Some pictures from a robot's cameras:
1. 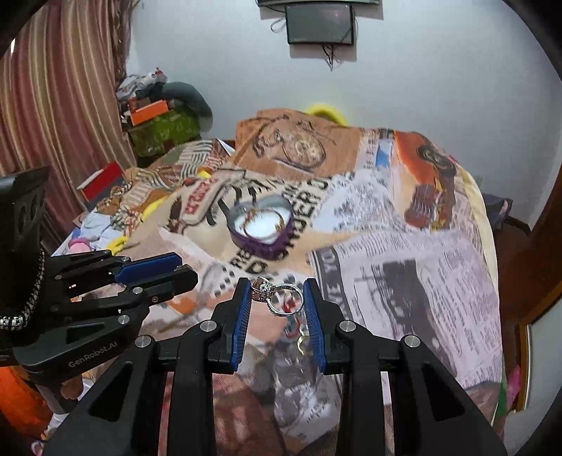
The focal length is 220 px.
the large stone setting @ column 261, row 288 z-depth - 125 millimeters.
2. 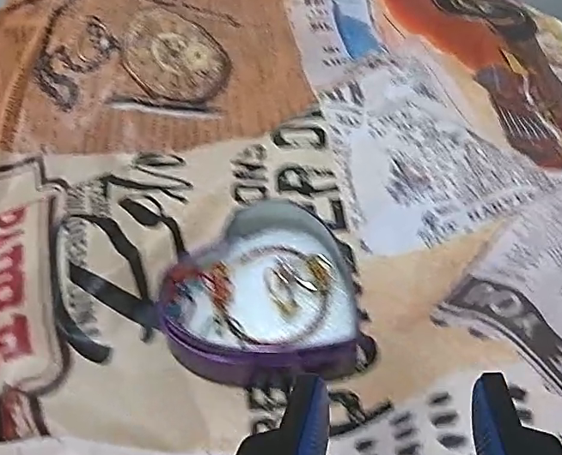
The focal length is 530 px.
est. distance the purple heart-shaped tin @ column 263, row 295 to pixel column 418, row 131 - 206 millimeters.
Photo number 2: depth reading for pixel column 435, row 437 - 192 millimeters.
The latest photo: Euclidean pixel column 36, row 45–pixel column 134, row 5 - 121 millimeters.
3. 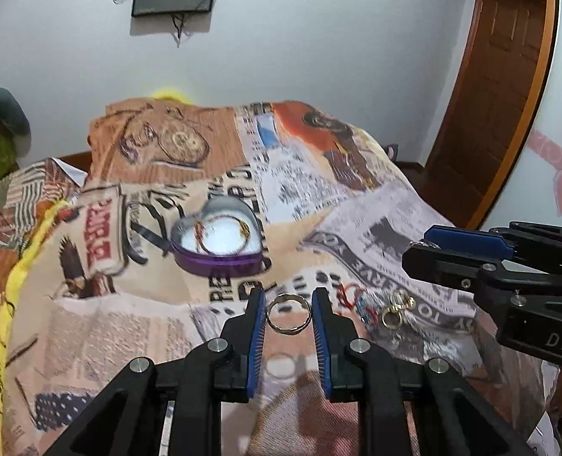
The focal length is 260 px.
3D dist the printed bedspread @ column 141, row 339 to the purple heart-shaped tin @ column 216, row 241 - 131 millimeters.
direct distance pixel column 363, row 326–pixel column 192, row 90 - 1407 millimeters.
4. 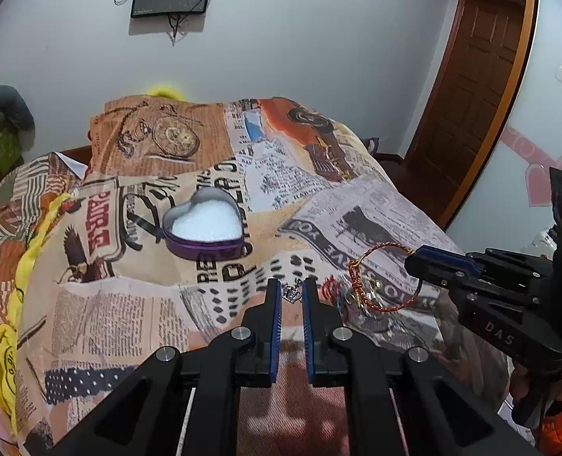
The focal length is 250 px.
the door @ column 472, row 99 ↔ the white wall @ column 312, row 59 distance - 1274 millimeters.
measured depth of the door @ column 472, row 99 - 1261 millimeters.
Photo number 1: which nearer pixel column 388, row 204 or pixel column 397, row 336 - Pixel column 397, row 336.
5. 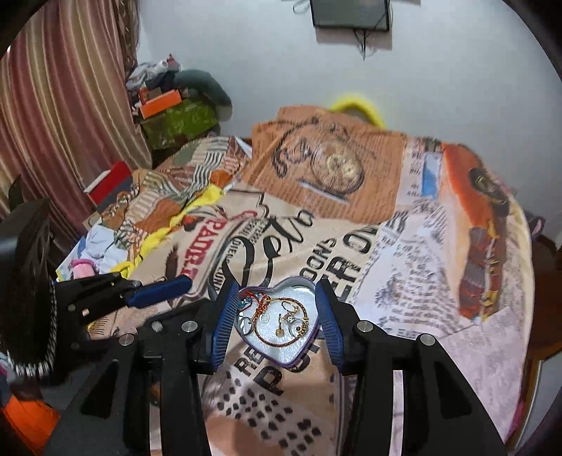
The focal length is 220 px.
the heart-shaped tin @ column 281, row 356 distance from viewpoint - 193 millimeters.
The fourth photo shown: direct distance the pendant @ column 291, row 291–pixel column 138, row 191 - 283 millimeters.
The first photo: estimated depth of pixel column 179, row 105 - 1313 millimeters.
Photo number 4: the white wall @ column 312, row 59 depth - 1278 millimeters.
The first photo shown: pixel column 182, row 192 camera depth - 415 millimeters.
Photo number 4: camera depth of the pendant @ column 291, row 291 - 218 millimeters.
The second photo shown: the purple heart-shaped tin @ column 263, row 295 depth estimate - 265 millimeters.
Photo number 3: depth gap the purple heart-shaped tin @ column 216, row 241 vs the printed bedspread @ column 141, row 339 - 92 millimeters.
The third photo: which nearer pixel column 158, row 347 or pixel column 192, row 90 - Pixel column 158, row 347.
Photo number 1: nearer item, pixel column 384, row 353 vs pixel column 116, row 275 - Pixel column 384, row 353.
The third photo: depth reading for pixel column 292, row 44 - 1186 millimeters.
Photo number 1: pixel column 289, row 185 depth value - 402 millimeters.
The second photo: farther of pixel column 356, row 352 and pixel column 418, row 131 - Pixel column 418, row 131.
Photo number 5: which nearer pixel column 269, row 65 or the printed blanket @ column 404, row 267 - The printed blanket @ column 404, row 267.
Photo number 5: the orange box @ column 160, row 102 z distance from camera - 1062 millimeters.
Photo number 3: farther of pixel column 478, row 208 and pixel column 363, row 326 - Pixel column 478, row 208.
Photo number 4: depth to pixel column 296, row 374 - 153 millimeters.
